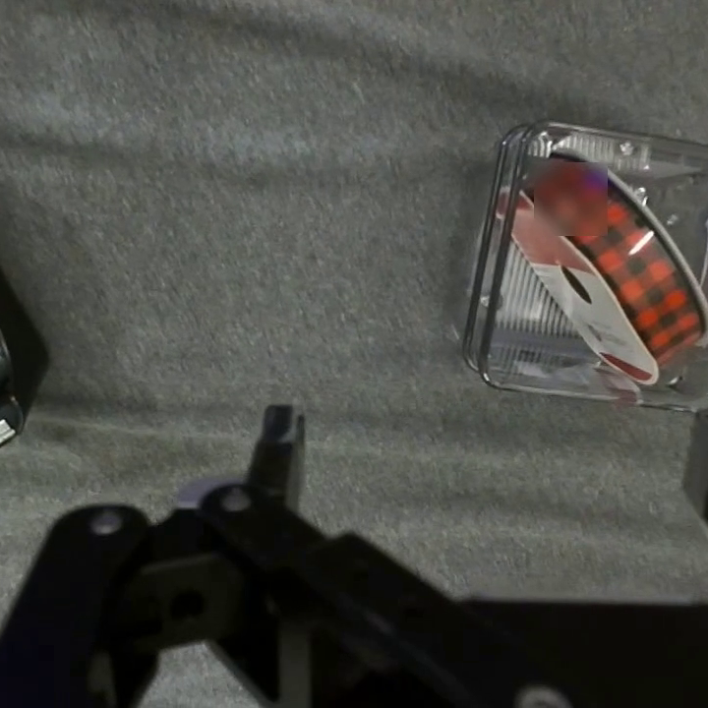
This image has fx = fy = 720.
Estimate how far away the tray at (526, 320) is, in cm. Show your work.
Physical size: about 10.7 cm
Edge pixels: (592, 399), (636, 134)
Size in pixels = sqrt((636 - 592)^2 + (399 - 134)^2) = 269 px
Distance = focal length * physical size / size in pixels = 720 * 10.7 / 269 = 28.6 cm
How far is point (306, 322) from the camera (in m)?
0.367
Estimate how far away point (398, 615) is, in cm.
8.4
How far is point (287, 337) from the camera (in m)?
0.368
